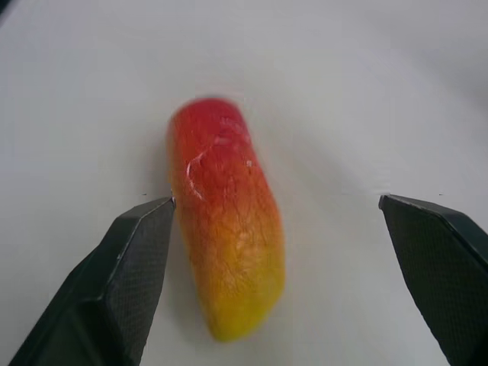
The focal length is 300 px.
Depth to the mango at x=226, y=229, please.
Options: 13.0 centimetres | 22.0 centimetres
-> 13.0 centimetres
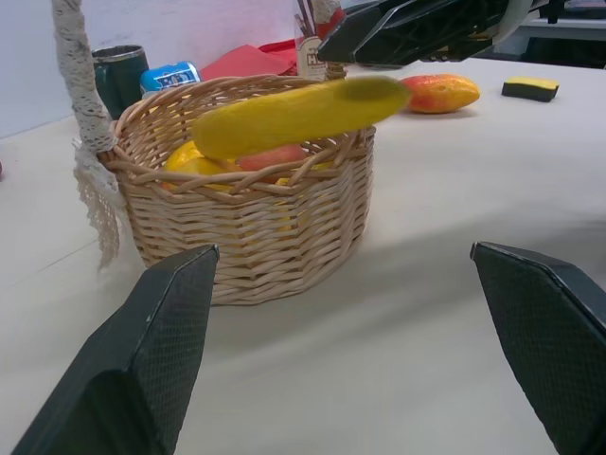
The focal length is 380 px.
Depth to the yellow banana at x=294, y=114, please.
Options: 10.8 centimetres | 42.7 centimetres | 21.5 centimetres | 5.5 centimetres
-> 21.5 centimetres
